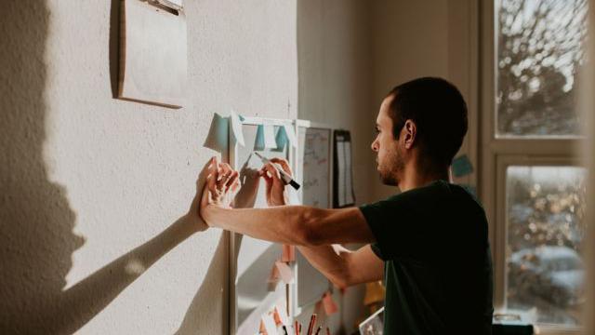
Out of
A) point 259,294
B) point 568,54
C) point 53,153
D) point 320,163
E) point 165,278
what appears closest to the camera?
point 53,153

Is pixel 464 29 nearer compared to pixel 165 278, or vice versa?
pixel 165 278

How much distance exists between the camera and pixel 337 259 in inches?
61.6

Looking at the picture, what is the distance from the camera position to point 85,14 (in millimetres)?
902

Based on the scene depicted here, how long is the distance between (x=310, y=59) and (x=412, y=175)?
764 mm

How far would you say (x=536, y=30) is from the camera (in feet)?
8.50

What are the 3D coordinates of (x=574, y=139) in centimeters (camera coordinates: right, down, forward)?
(127, -13, 252)

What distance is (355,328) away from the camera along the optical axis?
2445mm

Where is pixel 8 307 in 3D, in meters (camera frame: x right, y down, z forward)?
(-0.41, 0.20, 0.78)

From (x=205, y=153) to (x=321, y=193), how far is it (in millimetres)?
816

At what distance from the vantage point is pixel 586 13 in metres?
2.44

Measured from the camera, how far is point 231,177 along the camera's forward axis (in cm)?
132

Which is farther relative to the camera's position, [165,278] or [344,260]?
[344,260]

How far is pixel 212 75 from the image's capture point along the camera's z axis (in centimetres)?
129

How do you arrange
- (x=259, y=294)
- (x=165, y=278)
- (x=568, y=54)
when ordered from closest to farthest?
(x=165, y=278), (x=259, y=294), (x=568, y=54)

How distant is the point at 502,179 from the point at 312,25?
1.29 metres

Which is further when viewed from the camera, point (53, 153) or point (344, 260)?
point (344, 260)

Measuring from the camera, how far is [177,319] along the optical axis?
1.18m

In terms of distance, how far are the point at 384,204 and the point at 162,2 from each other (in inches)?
24.2

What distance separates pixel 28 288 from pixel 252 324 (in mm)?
785

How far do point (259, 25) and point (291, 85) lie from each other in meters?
0.28

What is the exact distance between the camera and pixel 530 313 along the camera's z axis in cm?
262

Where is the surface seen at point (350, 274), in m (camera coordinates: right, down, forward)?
(0.16, 0.32, 1.61)
